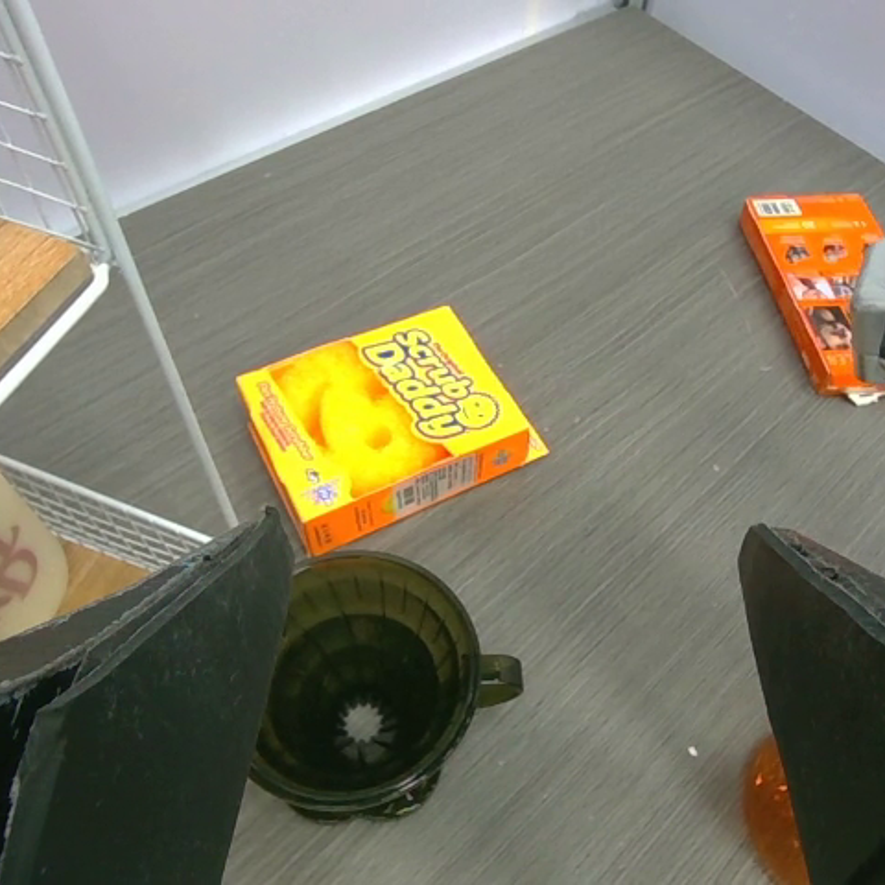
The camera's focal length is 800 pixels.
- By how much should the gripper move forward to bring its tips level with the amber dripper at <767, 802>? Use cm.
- 3cm
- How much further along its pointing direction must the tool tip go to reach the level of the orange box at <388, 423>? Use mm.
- 210mm
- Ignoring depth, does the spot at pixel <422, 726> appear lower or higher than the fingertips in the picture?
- lower
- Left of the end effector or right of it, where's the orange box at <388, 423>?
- left
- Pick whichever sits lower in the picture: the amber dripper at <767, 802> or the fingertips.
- the amber dripper at <767, 802>
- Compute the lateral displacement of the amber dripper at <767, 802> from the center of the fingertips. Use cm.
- 12cm to the right
